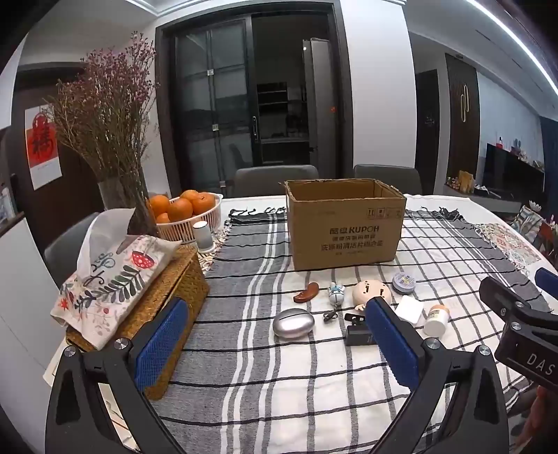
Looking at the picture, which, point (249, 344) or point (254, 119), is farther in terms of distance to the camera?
point (254, 119)

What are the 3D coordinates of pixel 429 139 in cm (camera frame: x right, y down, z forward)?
(239.4, -153.2, 246.8)

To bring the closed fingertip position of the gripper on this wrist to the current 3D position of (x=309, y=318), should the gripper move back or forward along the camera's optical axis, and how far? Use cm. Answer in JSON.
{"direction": "forward", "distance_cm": 16.9}

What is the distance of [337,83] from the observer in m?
1.375

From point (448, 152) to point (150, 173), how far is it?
11.639 ft

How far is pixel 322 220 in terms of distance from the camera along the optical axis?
1.215ft

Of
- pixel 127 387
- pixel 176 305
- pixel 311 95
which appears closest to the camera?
pixel 127 387

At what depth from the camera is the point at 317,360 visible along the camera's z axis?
258mm

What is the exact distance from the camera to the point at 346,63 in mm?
1152

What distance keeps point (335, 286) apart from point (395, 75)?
1789 millimetres

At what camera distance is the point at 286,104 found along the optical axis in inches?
94.88

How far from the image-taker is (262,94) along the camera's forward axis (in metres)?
2.337

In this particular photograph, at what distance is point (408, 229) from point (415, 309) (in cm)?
34.6

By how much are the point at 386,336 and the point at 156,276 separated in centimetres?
30.7

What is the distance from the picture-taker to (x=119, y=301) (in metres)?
0.207

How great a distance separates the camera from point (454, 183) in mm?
2049

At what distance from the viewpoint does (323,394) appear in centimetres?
21.2

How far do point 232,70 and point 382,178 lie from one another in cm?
142.1

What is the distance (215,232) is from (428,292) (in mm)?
572

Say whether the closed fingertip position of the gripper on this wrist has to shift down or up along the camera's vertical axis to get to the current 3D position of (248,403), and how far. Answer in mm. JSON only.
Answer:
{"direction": "down", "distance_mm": 171}

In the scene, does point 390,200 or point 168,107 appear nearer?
point 390,200

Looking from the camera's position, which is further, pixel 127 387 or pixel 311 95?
pixel 311 95

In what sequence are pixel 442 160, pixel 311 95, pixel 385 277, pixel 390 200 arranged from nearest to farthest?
pixel 390 200 < pixel 385 277 < pixel 311 95 < pixel 442 160

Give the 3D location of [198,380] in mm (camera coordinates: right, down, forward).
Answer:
(-108, 196, 233)

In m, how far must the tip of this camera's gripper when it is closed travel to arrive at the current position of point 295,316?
0.193

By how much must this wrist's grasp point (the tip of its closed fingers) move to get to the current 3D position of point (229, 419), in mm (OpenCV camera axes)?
(-57, 185, 55)

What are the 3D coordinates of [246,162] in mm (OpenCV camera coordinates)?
(-253, -629, 1708)
